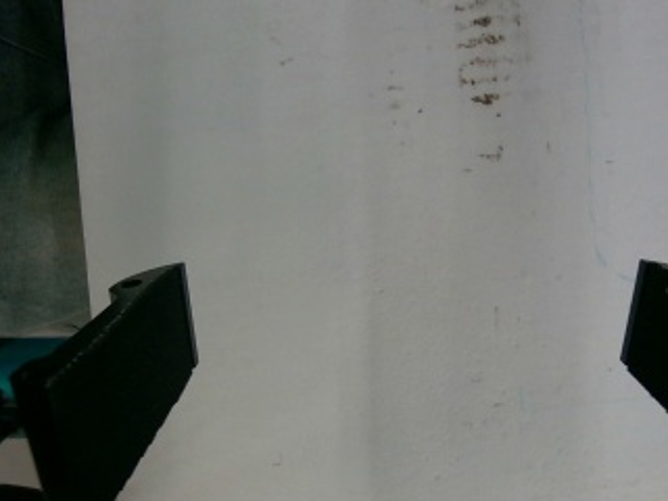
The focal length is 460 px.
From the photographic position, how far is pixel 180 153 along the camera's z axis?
26.5 cm

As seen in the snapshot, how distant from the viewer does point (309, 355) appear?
26.9cm

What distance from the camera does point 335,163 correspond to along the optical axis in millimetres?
265

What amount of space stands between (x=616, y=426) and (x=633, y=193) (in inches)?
5.73

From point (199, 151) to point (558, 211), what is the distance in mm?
215

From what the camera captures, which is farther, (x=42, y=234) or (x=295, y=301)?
(x=42, y=234)

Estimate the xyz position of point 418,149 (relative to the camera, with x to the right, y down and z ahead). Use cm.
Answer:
(5.0, -6.0, 26.4)

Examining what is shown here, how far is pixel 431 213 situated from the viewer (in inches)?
10.46

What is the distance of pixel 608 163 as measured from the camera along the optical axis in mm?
265

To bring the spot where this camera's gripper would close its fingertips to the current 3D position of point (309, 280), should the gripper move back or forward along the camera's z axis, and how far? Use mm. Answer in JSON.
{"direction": "forward", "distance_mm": 155}

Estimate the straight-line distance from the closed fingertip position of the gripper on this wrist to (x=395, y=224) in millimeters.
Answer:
157

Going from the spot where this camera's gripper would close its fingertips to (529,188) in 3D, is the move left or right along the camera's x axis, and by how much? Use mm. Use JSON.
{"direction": "right", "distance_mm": 102}

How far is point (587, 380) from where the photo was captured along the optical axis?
10.65 inches

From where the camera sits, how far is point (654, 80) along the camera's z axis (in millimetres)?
263

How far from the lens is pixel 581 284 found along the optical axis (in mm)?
268

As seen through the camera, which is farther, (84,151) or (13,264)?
(13,264)

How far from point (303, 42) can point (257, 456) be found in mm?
244

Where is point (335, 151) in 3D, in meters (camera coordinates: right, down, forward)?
(0.001, -0.058, 0.264)

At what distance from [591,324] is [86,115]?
1.058 ft

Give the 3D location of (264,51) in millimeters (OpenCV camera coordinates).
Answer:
(-40, -115, 262)

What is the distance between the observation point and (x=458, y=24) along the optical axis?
10.28 inches

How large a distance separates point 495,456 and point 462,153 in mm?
185

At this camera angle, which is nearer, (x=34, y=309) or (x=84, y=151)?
(x=84, y=151)

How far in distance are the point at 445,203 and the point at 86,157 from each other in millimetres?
208

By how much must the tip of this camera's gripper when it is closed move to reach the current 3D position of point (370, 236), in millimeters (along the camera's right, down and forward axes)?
(7, -14, 154)
